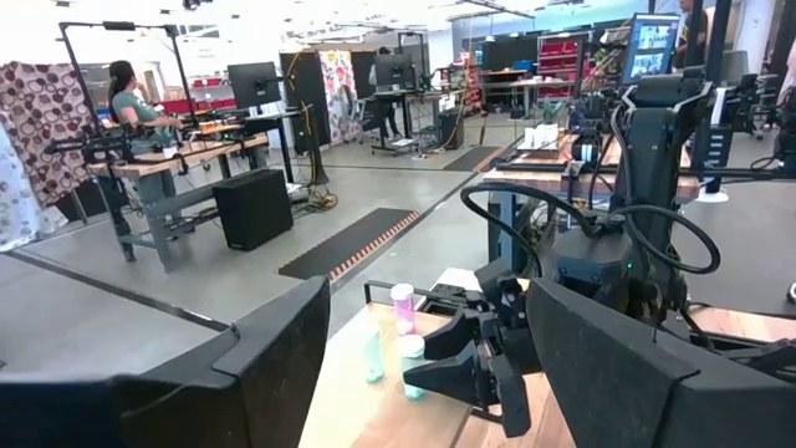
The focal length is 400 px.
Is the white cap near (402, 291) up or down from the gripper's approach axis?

down

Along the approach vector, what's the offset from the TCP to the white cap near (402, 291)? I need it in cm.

33.0 centimeters

